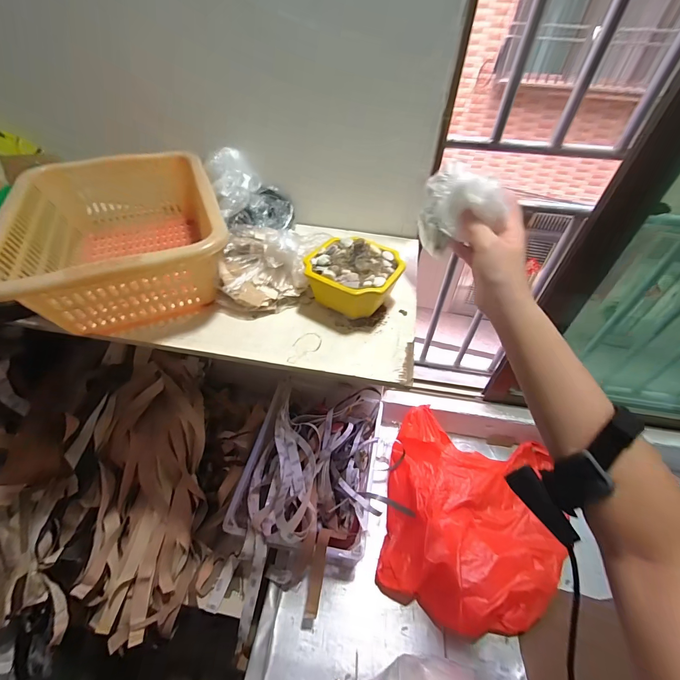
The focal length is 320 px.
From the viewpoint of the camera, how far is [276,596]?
0.68 metres

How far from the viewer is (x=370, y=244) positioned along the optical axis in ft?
1.35

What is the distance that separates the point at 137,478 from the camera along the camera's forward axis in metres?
0.64

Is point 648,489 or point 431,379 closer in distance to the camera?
point 648,489

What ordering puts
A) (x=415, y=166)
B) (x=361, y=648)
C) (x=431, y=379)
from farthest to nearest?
1. (x=431, y=379)
2. (x=361, y=648)
3. (x=415, y=166)

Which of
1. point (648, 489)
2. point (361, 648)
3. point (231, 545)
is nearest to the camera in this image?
point (648, 489)

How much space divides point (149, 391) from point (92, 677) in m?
0.84

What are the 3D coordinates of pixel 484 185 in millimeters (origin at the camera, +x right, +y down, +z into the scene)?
(152, -163, 335)

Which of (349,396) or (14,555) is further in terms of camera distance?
(349,396)

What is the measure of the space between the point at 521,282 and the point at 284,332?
0.862 feet

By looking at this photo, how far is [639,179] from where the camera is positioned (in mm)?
495

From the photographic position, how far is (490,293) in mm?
336

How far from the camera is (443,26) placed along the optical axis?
386mm

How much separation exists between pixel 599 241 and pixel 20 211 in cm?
85.3

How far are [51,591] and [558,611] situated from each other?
0.92 m

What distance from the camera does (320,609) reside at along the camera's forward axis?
0.67 m

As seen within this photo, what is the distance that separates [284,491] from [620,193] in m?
0.81

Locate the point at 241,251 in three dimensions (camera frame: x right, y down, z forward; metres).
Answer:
(-0.129, -0.116, 0.414)

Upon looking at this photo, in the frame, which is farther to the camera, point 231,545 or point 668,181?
point 231,545

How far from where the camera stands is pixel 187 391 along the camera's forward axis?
29.67 inches

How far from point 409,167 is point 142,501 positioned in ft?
2.58

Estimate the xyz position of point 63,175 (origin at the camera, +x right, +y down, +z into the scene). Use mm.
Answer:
(-394, -234, 452)

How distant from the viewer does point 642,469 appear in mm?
255
